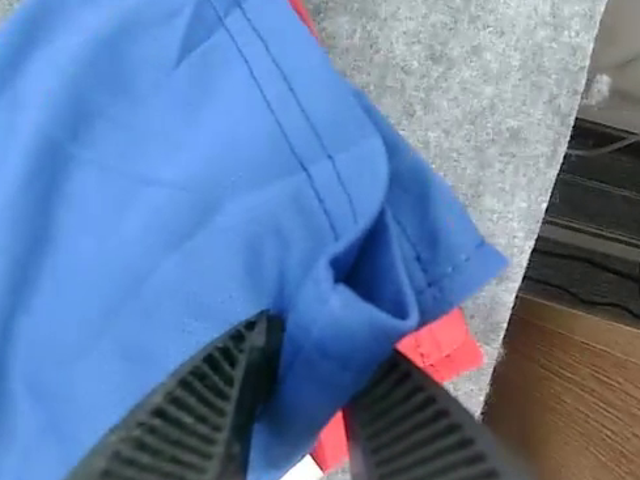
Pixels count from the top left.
Q: Please verify whether the lens is less than 47 cm from the red shirt @ x=448, y=345. Answer in JSON.
A: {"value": true}
Q: dist the surface at x=182, y=181 to the blue shirt @ x=127, y=204, in centimetres? Answer in JSON.
A: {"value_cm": 1.9}
Q: camera to the blue shirt @ x=127, y=204 distance pls
[centimetres] Answer in JSON.
A: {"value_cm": 17.7}
Q: What distance is the surface at x=504, y=280 from the camera at, in centimetres? Answer in JSON.
A: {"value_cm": 21.5}
Q: Now determine: the surface at x=441, y=158 or the surface at x=415, y=209, which is farther from the camera? Answer in JSON.
A: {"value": "surface at x=441, y=158"}
Q: Let me know the depth of the surface at x=296, y=86. [centimetres] Answer in JSON.
A: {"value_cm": 17.1}
Q: What is the distance between the surface at x=296, y=86 and the red shirt @ x=448, y=345, measured point to point, in centimetres? Answer in JSON.
A: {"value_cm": 9.8}
Q: What depth does the camera see the surface at x=465, y=119 at, in centimetres? Answer in JSON.
A: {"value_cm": 21.3}
